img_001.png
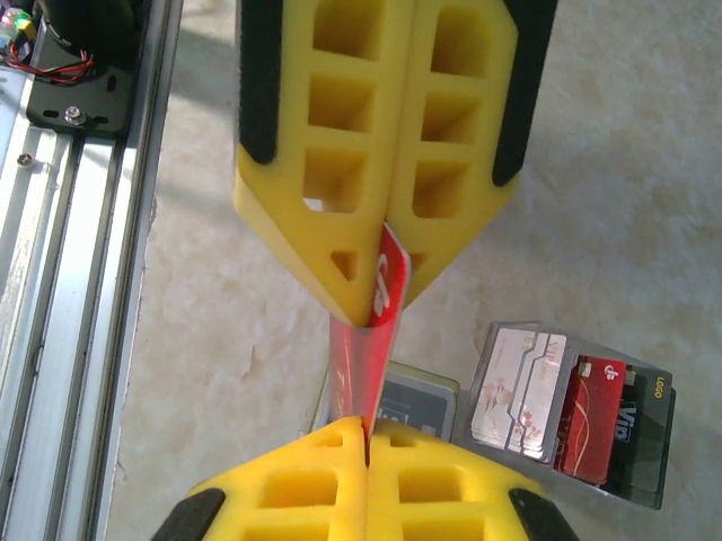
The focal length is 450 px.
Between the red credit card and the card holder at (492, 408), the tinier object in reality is the red credit card.
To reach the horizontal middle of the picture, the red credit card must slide left.
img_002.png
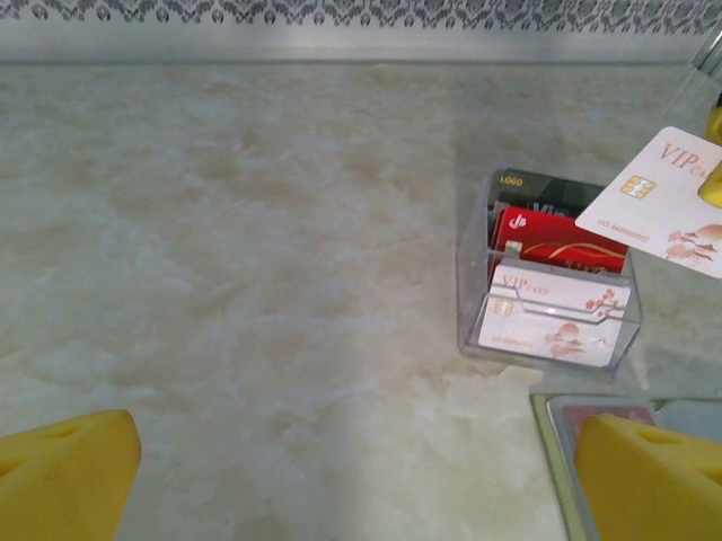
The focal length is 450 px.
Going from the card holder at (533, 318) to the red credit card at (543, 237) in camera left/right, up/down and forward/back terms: 11 mm to the right, 53 mm up and 10 mm forward.
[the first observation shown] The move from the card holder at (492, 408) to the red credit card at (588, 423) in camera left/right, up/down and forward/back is 61 mm to the right, 3 mm down and 26 mm back.
